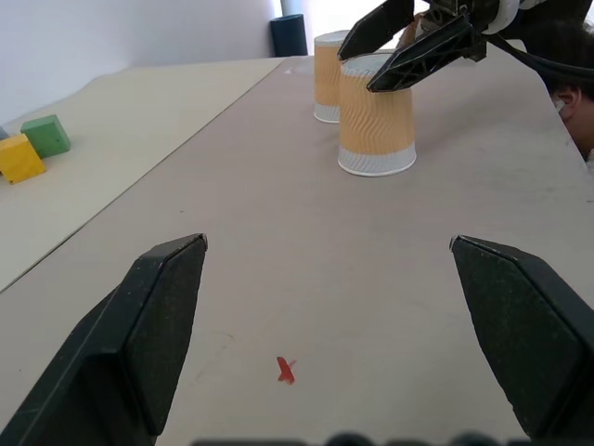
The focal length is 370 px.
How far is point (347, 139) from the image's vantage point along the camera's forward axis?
303mm

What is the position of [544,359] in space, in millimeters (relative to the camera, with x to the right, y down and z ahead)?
(45, 24, 64)

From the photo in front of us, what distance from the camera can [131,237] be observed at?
0.29 m

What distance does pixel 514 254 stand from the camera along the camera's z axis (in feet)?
0.25

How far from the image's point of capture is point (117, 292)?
2.68 inches

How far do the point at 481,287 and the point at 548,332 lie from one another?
0.076ft

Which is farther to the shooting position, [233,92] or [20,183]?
[233,92]

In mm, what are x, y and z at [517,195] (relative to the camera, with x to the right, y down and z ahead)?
(156, -21, 255)

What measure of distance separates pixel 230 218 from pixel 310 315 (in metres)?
0.12

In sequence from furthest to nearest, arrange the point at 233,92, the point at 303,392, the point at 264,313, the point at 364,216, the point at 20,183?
the point at 233,92, the point at 20,183, the point at 364,216, the point at 264,313, the point at 303,392

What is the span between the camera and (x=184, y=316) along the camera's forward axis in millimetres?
83

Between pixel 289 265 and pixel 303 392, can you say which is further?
pixel 289 265

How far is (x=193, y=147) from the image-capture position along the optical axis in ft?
1.35

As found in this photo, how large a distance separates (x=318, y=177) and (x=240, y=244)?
0.324 feet

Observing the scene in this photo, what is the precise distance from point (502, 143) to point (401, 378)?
249 mm

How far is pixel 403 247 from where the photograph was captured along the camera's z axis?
0.23 m

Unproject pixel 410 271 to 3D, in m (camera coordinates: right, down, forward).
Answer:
(0.067, 0.027, 0.213)

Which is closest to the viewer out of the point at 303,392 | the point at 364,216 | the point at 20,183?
the point at 303,392

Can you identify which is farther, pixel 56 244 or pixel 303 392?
pixel 56 244

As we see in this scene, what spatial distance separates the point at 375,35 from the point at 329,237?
7.71 inches

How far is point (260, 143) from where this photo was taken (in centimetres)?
39.2

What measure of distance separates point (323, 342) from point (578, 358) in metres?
0.14

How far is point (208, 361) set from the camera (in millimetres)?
185
